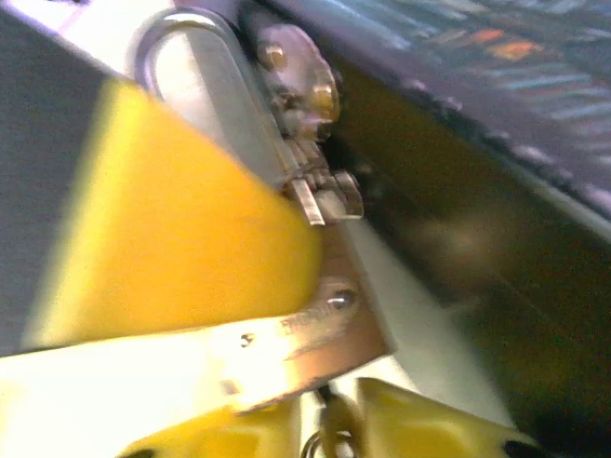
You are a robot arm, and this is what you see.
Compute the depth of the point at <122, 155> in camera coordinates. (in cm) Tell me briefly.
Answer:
The distance between the lens and the point at <122, 155> is 5.2 centimetres.
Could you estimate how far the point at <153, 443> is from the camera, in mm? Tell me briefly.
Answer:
The point at <153, 443> sits 66 millimetres from the camera.
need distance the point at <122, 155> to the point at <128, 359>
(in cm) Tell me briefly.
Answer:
The straight-line distance between the point at <122, 155> and the point at <128, 359> is 20.7 centimetres.
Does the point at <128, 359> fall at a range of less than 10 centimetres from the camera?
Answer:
no
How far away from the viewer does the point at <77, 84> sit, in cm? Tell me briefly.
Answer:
The point at <77, 84> sits 5.3 centimetres from the camera.
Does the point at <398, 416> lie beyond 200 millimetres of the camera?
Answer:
no
